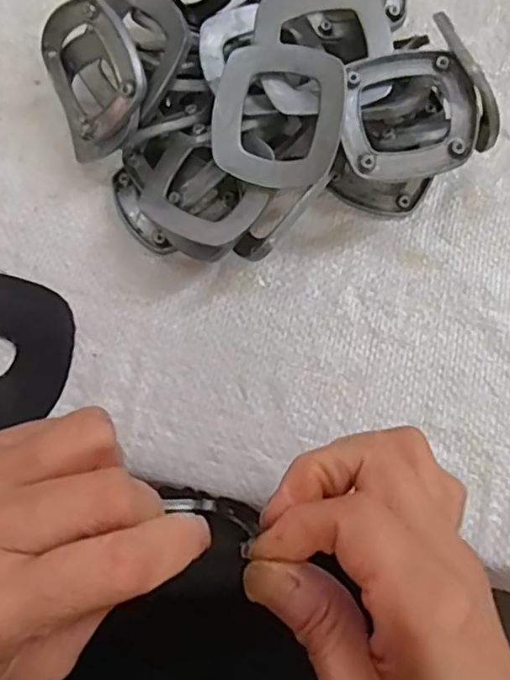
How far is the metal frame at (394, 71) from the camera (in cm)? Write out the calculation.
Edges: (343, 117), (479, 117)
True size ≈ 5.9 cm
Apparent size = 479 − 343 = 136 px
Focal length ≈ 620 px
Depth = focal length × true size ÷ apparent size = 620 × 5.9 ÷ 136 = 26.9 cm
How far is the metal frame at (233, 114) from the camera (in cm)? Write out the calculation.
Edges: (277, 43), (277, 190)
True size ≈ 6.5 cm
Apparent size = 190 − 43 = 147 px
Depth = focal length × true size ÷ apparent size = 620 × 6.5 ÷ 147 = 27.4 cm
